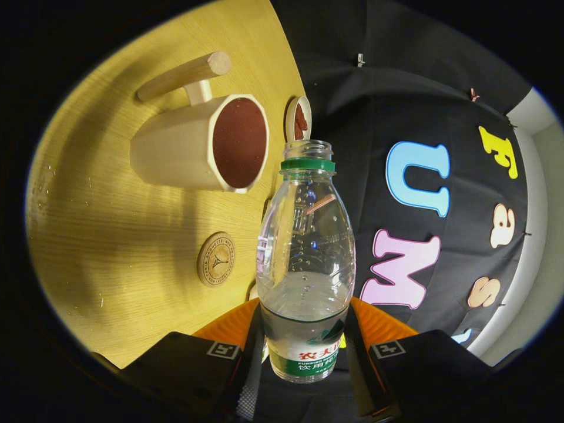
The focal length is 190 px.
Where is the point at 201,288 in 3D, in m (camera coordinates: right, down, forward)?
(-0.117, 0.122, 0.236)

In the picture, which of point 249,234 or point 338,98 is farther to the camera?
point 338,98

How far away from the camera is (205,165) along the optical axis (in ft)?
0.251

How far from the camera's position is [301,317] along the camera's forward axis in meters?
0.089

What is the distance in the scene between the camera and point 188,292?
0.211 meters

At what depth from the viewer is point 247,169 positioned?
12.6cm

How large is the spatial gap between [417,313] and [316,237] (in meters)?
0.844

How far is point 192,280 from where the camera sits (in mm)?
222

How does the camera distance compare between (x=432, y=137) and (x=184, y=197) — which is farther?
(x=432, y=137)

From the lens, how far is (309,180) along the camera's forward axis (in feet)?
0.321

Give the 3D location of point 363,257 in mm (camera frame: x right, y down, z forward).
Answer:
(285, 187, 620)

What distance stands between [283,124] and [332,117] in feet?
1.239

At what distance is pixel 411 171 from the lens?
592 millimetres

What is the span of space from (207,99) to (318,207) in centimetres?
8.6

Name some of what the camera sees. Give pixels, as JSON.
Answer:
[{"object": "table", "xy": [119, 235]}]

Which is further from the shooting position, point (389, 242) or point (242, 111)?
point (389, 242)

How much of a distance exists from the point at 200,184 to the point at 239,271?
28.5 centimetres

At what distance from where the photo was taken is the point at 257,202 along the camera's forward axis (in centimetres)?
40.6
